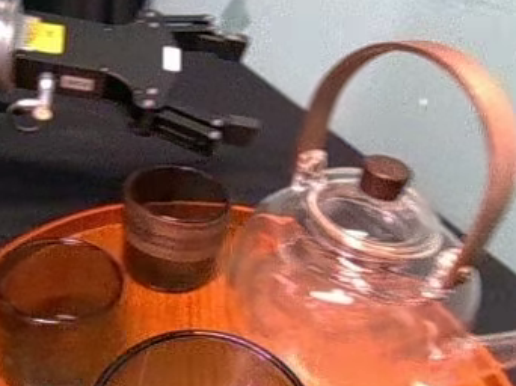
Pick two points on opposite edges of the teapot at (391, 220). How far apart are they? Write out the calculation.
Actual size ~ 15.1 cm
Endpoints: (234, 241), (506, 205)
Apparent size = sqrt((506 - 234)**2 + (241 - 205)**2) = 274 px
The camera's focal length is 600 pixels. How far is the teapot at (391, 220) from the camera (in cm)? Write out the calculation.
Depth = focal length * actual size / apparent size = 600 * 15.1 / 274 = 33.1 cm
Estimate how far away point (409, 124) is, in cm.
56.8
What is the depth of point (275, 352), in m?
0.339
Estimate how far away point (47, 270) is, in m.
0.334
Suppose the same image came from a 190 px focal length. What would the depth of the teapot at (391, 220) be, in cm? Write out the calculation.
Depth = focal length * actual size / apparent size = 190 * 15.1 / 274 = 10.5 cm
